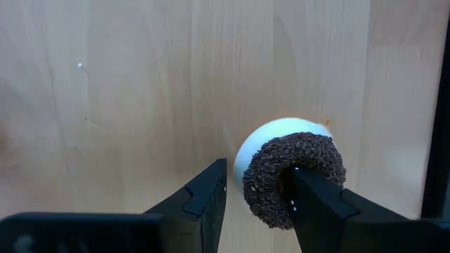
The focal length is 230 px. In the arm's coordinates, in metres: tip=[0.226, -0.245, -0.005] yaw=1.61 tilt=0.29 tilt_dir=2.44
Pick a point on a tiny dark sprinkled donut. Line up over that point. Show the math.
Tiny dark sprinkled donut: pixel (263, 176)
Spot straight below the gripper: (248, 168)
Error right in the picture ≈ 0.000 m
Error up in the picture ≈ 0.003 m
Picture right, in the arm's axes = (cos(yaw), sin(yaw)) = (cos(1.61), sin(1.61)) = (-0.039, 0.999)
Picture up, in the arm's axes = (-sin(yaw), cos(yaw)) = (-0.999, -0.039)
Move = error right * picture right + error up * picture up = 0.000 * (-0.039, 0.999) + 0.003 * (-0.999, -0.039) = (-0.003, 0.000) m
New position = tip + move = (0.226, -0.245) + (-0.003, 0.000) = (0.223, -0.245) m
Length of the move = sqrt((-0.003)^2 + 0.000^2) = 0.003 m
Lined up already (within 0.02 m)? 0.003 < 0.02, so yes
